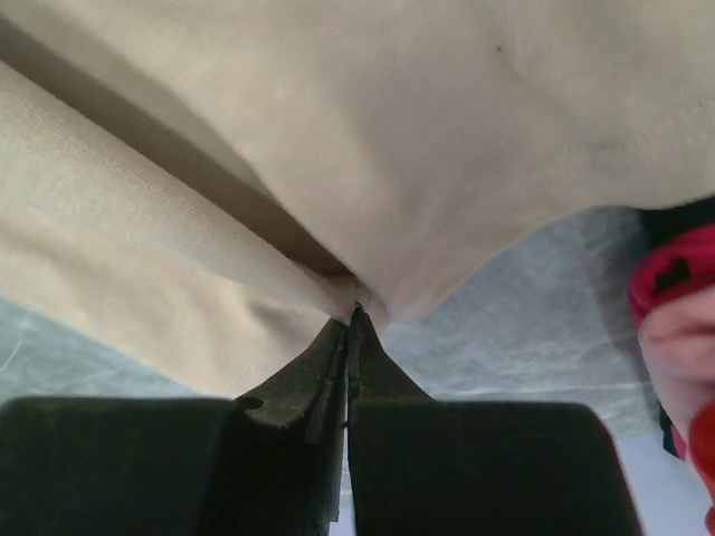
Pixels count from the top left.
delta depth pixel x=56, y=313 vs pixel x=43, y=193?
Answer: Something like 3.4 cm.
please estimate depth for pixel x=426, y=346
Answer: It's about 20.2 cm away.
Report the depth value at pixel x=488, y=59.
Answer: 10.3 cm or so.
Next, the distance between pixel x=43, y=193 and pixel x=58, y=360.
Answer: They're about 10.4 cm apart.
